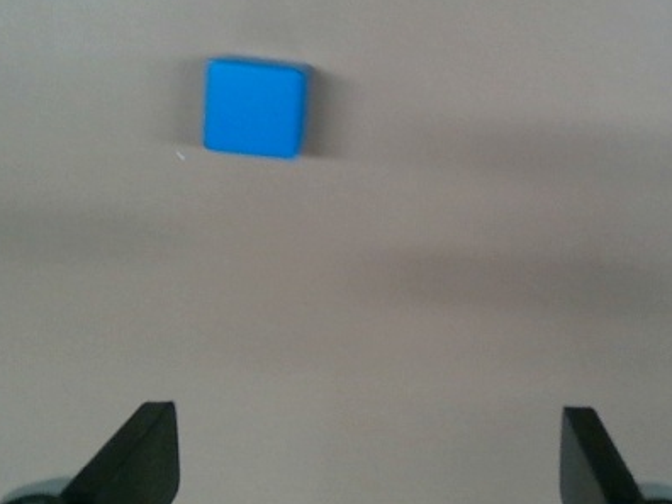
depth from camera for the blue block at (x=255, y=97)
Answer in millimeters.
It's about 349 millimeters away.
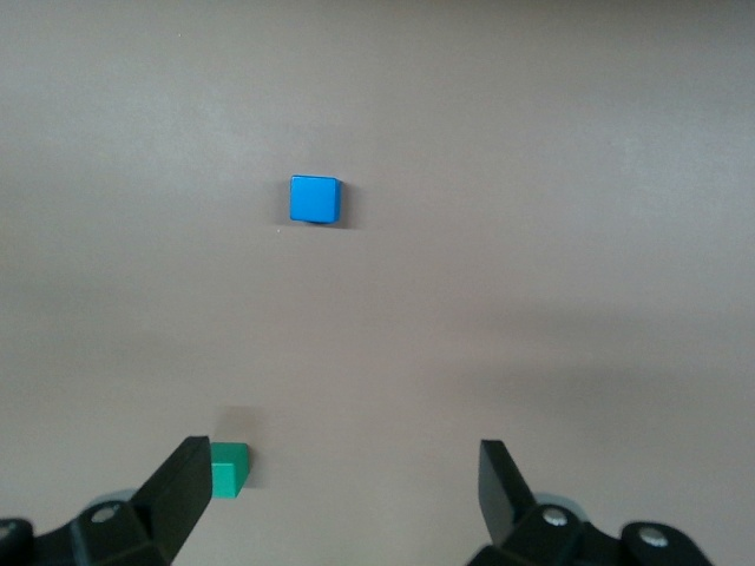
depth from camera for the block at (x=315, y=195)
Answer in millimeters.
It's about 502 millimeters away.
